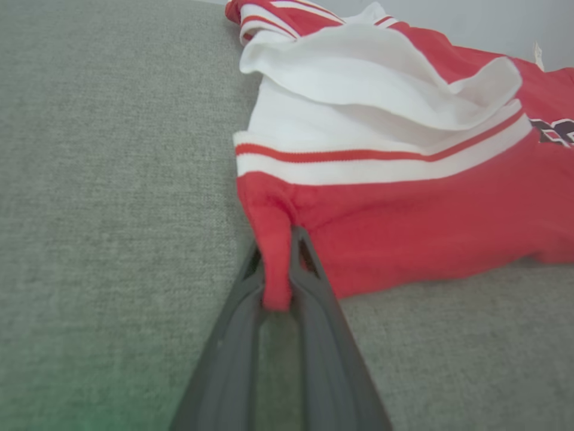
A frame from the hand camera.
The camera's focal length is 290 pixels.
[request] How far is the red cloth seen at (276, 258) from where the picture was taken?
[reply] 86 millimeters.
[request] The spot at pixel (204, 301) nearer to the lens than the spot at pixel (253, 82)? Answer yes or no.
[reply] Yes.
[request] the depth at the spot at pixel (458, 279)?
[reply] 120 millimeters.
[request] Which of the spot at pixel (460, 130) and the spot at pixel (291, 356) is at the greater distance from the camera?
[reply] The spot at pixel (460, 130).
